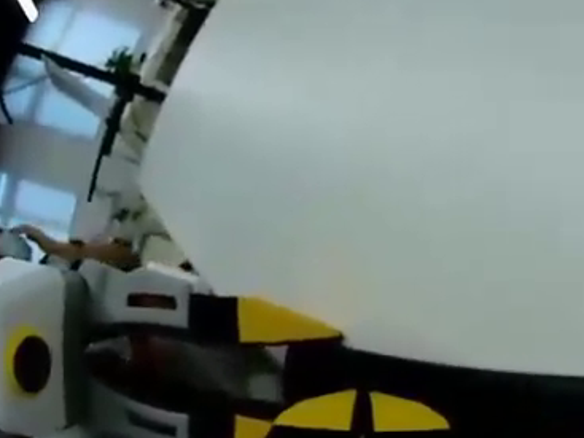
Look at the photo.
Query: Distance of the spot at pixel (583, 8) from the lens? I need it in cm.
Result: 8.9 centimeters
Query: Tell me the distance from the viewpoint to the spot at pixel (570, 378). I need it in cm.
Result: 7.3 centimeters
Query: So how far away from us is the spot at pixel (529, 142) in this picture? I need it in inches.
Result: 4.3 inches
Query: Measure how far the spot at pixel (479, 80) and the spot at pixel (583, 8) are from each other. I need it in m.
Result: 0.071 meters
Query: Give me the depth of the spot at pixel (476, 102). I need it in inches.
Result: 5.2 inches
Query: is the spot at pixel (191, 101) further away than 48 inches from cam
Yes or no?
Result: no
